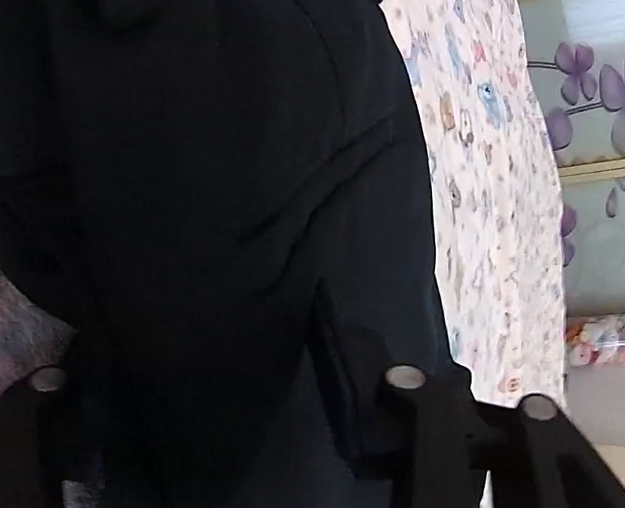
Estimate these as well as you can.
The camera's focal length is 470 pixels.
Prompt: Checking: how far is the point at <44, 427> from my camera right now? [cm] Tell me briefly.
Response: From the viewpoint of this photo, the point at <44, 427> is 6.1 centimetres away.

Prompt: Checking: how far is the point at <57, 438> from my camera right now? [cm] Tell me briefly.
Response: From the viewpoint of this photo, the point at <57, 438> is 6.5 centimetres away.

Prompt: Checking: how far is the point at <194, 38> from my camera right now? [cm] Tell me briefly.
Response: From the viewpoint of this photo, the point at <194, 38> is 8.8 centimetres away.

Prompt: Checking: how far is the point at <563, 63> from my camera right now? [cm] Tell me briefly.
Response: From the viewpoint of this photo, the point at <563, 63> is 174.3 centimetres away.

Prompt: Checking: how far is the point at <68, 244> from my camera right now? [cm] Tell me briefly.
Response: From the viewpoint of this photo, the point at <68, 244> is 7.8 centimetres away.

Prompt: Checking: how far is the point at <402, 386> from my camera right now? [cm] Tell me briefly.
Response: From the viewpoint of this photo, the point at <402, 386> is 7.7 centimetres away.

